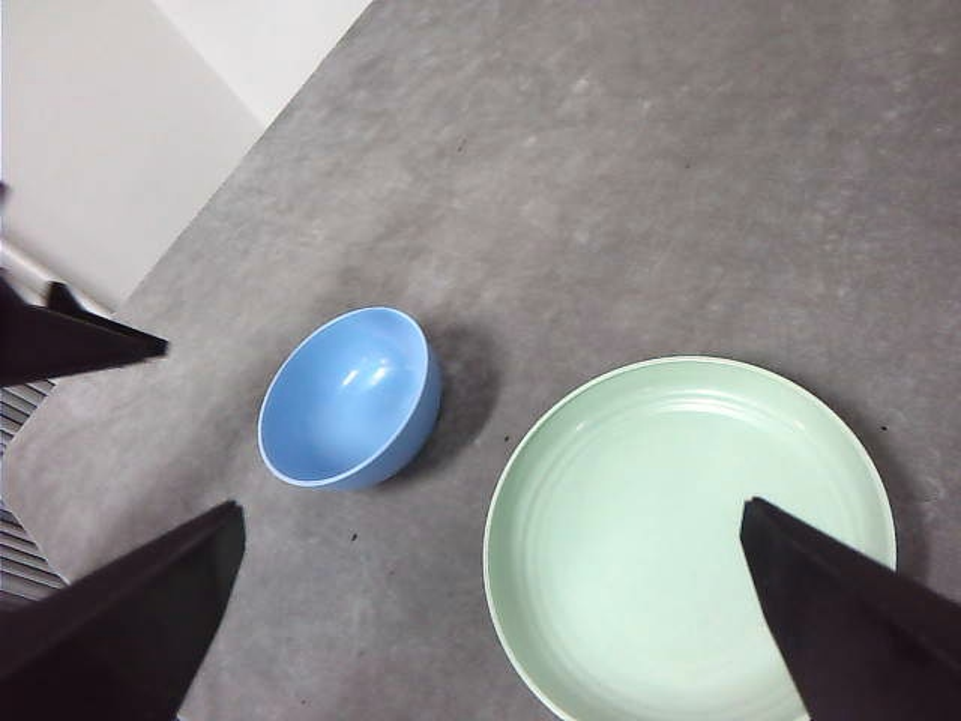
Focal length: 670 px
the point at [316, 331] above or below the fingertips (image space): above
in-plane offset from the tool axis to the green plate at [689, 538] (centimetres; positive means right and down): (10, 14)
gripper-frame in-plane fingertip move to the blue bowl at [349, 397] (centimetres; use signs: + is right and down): (-11, 14)
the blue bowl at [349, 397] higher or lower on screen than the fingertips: higher
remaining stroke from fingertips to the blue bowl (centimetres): 36
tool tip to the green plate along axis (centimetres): 19
